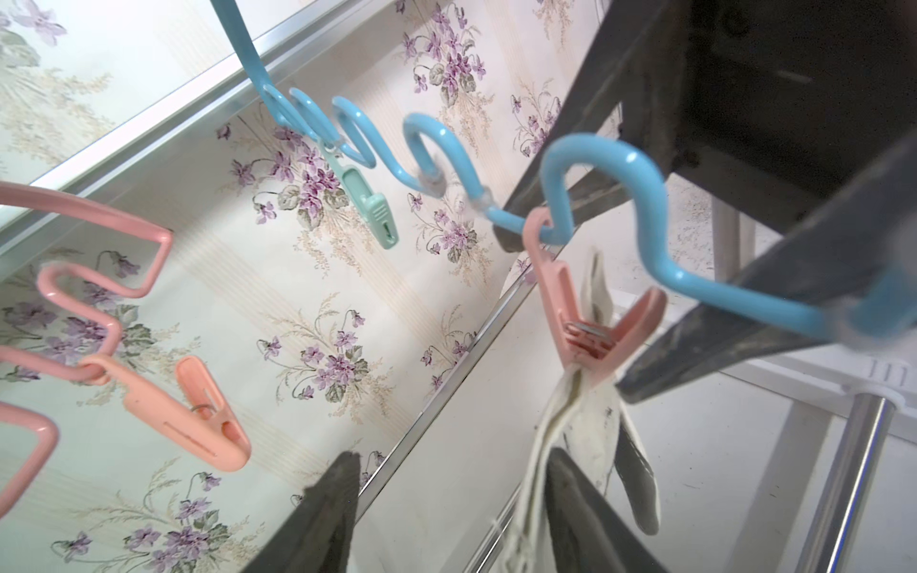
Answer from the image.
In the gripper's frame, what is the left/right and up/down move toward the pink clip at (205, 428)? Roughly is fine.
Left: 11 centimetres / down: 4 centimetres
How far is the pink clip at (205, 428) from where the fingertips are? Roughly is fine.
Around 13 centimetres
